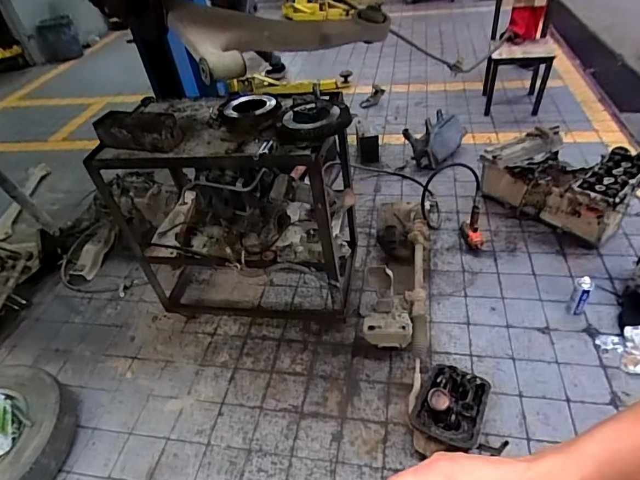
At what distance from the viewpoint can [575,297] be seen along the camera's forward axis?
5.995ft

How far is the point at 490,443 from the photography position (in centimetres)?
142.7

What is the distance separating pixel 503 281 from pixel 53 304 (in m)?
2.200

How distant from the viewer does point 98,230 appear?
8.226ft

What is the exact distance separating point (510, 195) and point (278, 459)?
1.716 meters

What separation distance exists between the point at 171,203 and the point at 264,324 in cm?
87.8

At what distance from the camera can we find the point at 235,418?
1610mm

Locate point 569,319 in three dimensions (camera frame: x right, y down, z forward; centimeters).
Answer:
(102.5, 32.7, 177.6)

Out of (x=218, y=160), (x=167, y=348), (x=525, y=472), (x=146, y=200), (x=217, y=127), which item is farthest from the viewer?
(x=146, y=200)

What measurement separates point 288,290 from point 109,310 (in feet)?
2.859

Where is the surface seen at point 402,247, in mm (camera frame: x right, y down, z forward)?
(383, 34, 2006)

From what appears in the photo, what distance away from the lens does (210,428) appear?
159.3 centimetres

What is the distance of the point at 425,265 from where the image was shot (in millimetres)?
2036

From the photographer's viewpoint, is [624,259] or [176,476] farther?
[624,259]

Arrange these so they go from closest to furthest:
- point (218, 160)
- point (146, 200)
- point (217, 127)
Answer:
point (218, 160)
point (217, 127)
point (146, 200)

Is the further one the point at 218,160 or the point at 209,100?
the point at 209,100

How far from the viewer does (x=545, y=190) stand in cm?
208.1

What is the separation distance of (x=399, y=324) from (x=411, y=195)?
1129mm

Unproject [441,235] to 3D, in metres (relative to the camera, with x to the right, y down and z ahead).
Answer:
(0.624, -0.024, 2.224)

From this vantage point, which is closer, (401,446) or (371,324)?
(401,446)

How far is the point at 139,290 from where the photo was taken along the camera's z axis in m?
2.203

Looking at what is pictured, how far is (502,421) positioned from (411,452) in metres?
0.334

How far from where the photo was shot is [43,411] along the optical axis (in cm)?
154.6
